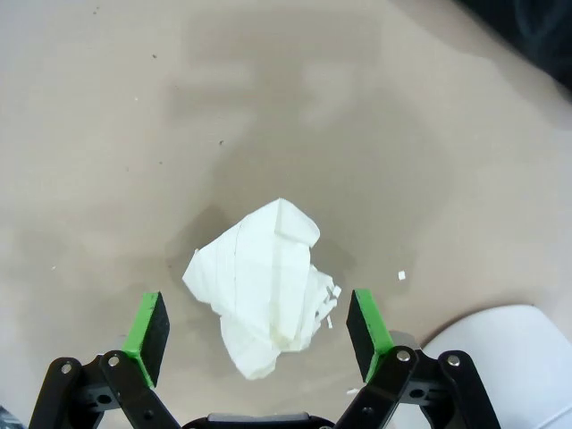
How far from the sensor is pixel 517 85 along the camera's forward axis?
0.396 feet

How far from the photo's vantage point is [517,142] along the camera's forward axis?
13.3 centimetres

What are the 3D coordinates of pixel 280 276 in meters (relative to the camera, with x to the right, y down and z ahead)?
(-0.002, 0.018, 0.104)

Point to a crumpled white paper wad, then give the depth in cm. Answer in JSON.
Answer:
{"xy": [266, 282], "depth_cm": 10.4}

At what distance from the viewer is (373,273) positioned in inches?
6.16

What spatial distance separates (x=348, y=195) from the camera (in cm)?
13.9

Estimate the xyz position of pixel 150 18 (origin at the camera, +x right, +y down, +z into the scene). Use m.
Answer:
(-0.054, -0.080, 0.103)

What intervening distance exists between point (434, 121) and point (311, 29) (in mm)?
65

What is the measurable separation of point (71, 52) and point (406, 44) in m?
0.14

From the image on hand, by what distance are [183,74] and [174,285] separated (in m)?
0.10

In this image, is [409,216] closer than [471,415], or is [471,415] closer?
[471,415]

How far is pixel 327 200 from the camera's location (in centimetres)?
13.9

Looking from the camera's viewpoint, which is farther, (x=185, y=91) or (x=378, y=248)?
(x=378, y=248)

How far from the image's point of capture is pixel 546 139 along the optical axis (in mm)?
133

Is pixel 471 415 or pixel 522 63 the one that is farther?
pixel 522 63

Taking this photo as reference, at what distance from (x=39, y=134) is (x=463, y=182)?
202 millimetres

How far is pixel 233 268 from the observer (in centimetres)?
10.7

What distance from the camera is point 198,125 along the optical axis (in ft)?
0.40
